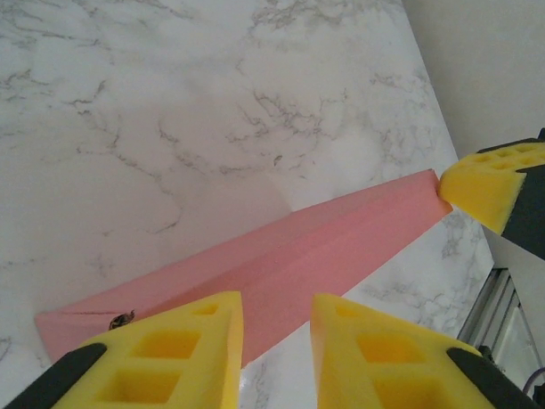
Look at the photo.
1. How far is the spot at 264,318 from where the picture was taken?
about 4.5 in
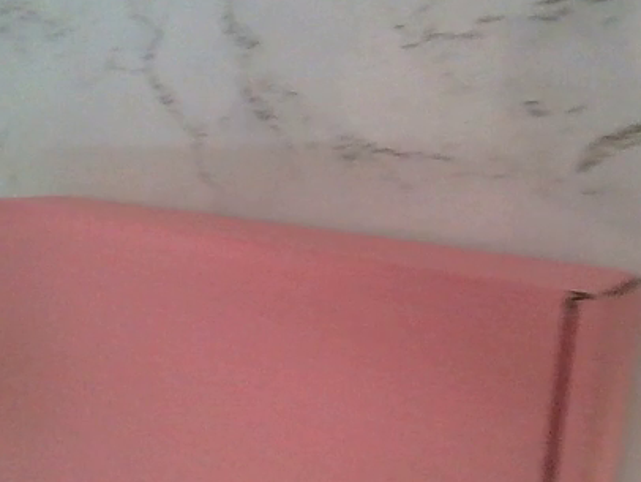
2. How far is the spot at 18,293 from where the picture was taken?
about 7.6 in
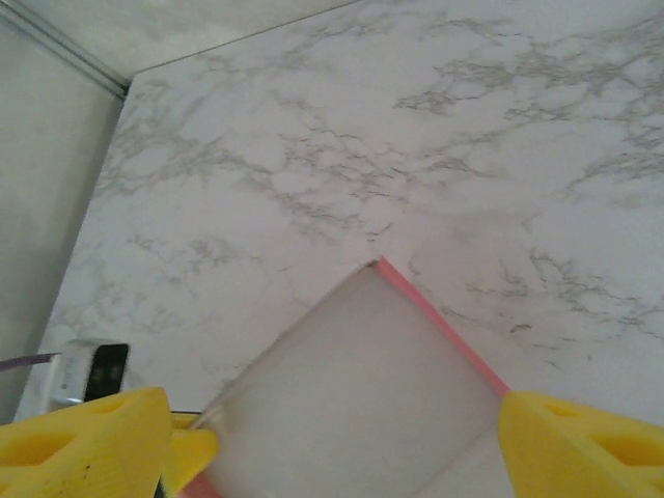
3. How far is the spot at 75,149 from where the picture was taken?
about 29.4 in
